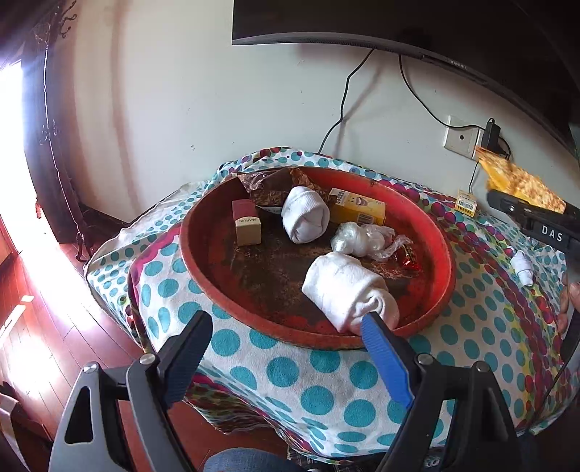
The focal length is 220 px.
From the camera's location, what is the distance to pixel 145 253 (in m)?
0.24

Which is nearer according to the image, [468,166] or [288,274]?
[288,274]

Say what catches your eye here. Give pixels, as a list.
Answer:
- red bowl [203,269]

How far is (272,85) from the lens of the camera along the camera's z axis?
457 millimetres

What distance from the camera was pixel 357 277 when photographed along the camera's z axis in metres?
0.16

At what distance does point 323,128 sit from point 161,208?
0.53m

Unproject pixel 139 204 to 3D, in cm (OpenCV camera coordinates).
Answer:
(-79.1, -24.5, 98.8)

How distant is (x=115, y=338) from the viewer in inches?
27.12

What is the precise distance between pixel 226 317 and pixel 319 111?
50.4 cm

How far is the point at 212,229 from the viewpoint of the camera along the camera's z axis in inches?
10.93

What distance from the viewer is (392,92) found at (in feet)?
1.20

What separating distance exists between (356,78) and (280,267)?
0.47 m

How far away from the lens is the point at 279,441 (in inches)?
19.72

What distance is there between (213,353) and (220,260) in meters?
0.10

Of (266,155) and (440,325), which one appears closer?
(440,325)

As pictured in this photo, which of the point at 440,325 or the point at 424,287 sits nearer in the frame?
the point at 440,325

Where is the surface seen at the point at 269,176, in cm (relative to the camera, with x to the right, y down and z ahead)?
(-2.1, -9.2, 26.5)

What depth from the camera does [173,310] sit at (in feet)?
0.60
